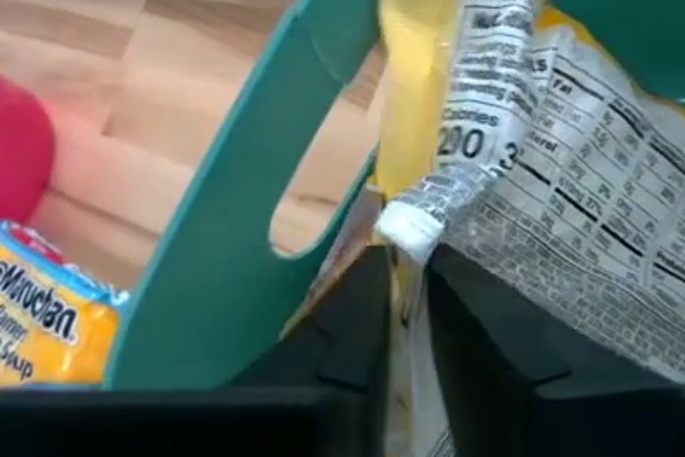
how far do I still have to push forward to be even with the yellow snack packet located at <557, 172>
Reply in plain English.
Ignoring sideways offset, the yellow snack packet located at <557, 172> is ahead of the fingertips along the approach axis by 0.021 m.
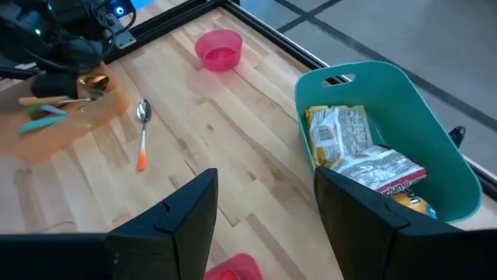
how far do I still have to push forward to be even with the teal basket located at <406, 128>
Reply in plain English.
Ignoring sideways offset, the teal basket located at <406, 128> is ahead of the fingertips along the approach axis by 0.310 m.
